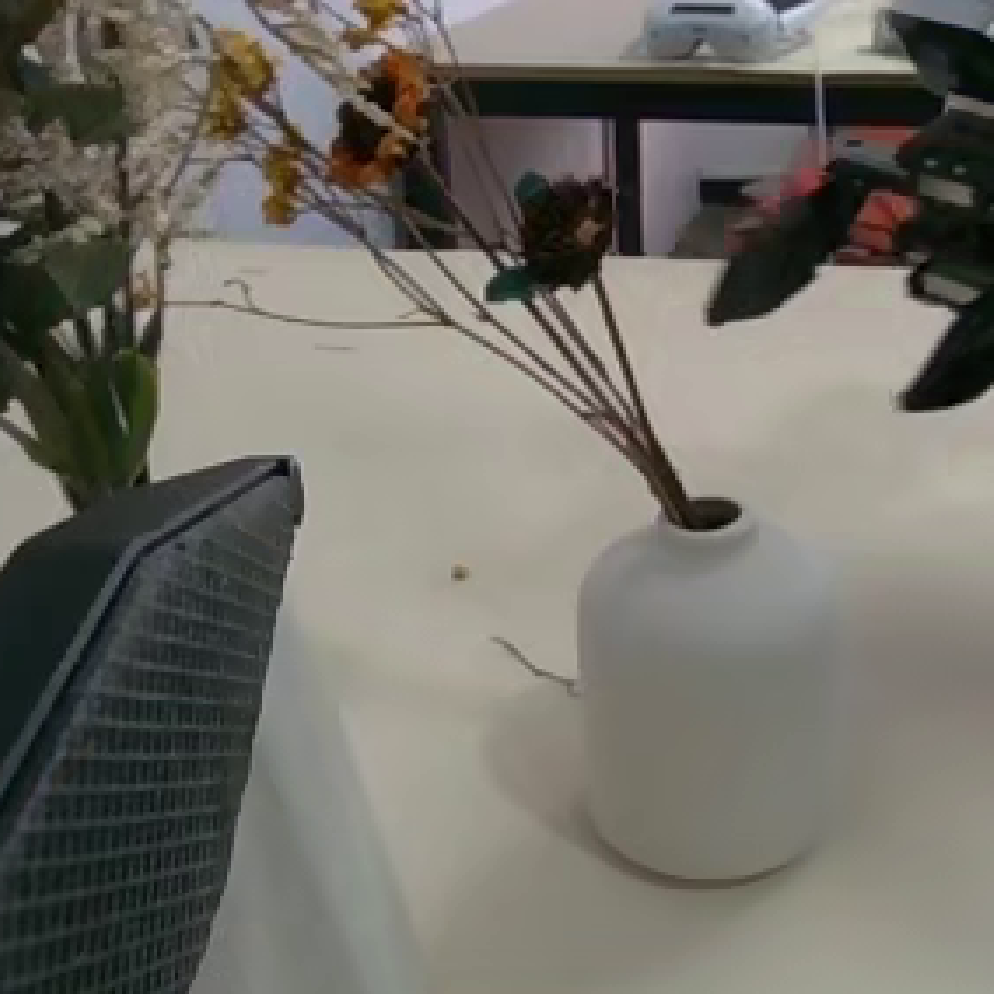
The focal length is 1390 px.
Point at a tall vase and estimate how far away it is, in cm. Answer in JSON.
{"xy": [705, 628], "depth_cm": 34.8}
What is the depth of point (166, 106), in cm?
22.5
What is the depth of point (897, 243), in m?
0.438
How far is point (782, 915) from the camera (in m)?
0.370
